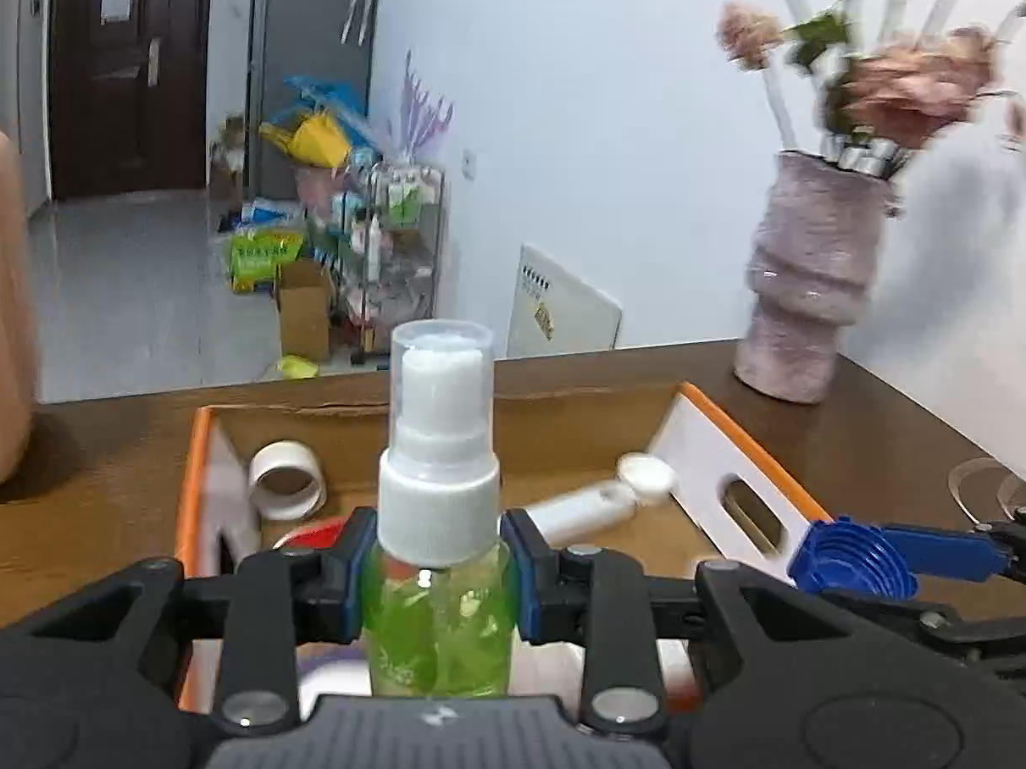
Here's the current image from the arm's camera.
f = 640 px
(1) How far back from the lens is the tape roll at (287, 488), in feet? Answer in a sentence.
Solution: That's 1.2 feet.
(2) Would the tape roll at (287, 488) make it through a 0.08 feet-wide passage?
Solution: no
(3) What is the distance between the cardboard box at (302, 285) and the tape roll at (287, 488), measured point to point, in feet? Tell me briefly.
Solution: Straight line: 5.8 feet.
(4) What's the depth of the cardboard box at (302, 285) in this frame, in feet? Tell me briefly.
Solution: 6.8 feet from the camera.
